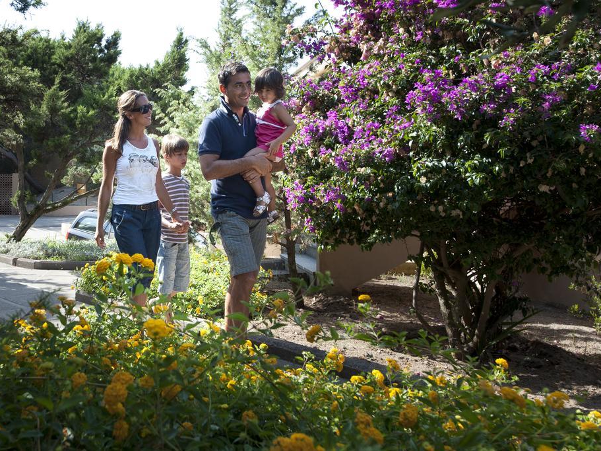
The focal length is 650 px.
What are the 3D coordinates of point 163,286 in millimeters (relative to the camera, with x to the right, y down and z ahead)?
(-1078, 482, 5072)

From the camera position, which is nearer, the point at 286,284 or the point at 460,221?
the point at 460,221

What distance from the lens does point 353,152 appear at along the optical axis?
4749 mm

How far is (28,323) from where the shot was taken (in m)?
2.52

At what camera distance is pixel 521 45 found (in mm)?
4373

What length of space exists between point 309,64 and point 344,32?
7.97ft

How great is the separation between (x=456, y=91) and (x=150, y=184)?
227cm

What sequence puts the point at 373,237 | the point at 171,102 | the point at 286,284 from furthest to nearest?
the point at 171,102 → the point at 286,284 → the point at 373,237

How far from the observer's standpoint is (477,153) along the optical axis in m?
4.25

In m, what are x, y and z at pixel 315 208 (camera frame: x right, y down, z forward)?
(0.12, -0.14, 5.31)

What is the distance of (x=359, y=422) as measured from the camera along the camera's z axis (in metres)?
1.66

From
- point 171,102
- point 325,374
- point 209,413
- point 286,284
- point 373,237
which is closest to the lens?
point 209,413

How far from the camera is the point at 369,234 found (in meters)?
5.17

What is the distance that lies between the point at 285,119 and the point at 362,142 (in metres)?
0.59

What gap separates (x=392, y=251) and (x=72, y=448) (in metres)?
7.81

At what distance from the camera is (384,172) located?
4526mm

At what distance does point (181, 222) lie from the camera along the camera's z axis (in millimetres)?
5177

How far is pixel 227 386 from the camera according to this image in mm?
2157

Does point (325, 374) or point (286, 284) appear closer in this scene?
point (325, 374)

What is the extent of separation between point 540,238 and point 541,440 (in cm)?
296

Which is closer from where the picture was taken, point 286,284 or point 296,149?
point 296,149

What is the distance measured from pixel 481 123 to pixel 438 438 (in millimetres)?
2969

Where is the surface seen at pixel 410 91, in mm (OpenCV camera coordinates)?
(801, -980, 4721)
